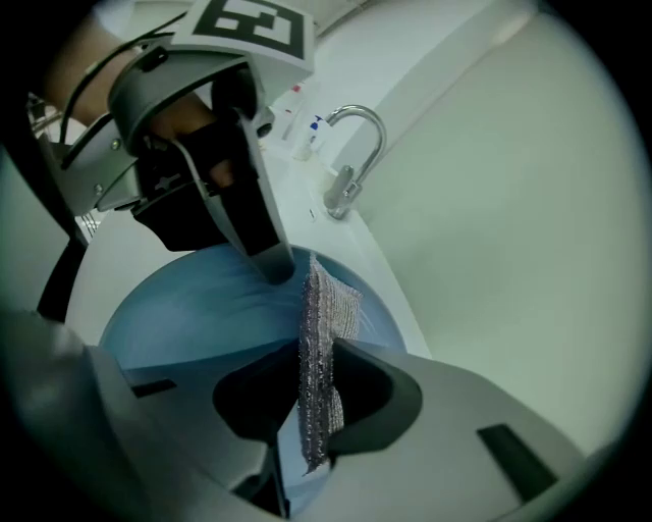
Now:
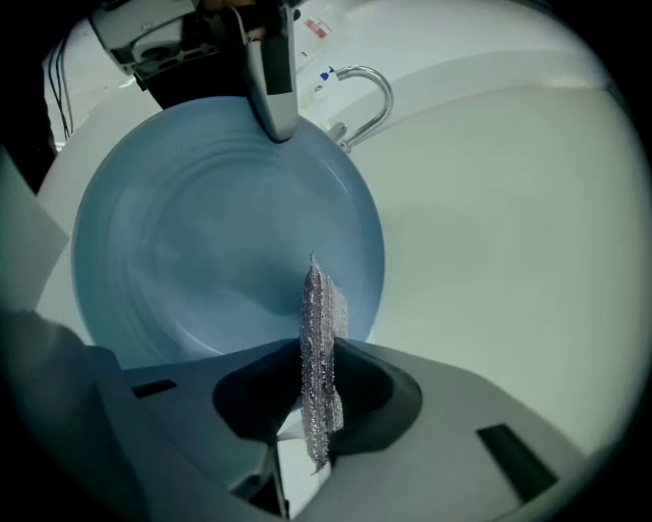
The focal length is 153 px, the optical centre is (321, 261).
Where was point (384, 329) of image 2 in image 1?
[446, 357]
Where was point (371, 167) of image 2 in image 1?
[384, 196]
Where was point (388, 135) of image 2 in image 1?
[389, 160]
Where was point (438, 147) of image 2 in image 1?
[440, 154]
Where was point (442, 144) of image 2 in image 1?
[442, 149]
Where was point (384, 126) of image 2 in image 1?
[383, 154]
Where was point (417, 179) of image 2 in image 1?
[432, 193]
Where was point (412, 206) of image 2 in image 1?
[437, 221]
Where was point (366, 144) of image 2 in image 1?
[372, 176]
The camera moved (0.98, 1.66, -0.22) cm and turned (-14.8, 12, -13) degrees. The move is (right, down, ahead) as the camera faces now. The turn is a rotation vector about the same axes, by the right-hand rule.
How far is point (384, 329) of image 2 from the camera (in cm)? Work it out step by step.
Same point in image 1: (446, 357)
Lens distortion: too large to triangulate
Depth by eye ≈ 42.1 cm
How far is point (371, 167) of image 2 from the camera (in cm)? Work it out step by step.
Same point in image 1: (384, 196)
Lens distortion: too large to triangulate
Depth by eye ≈ 48.6 cm
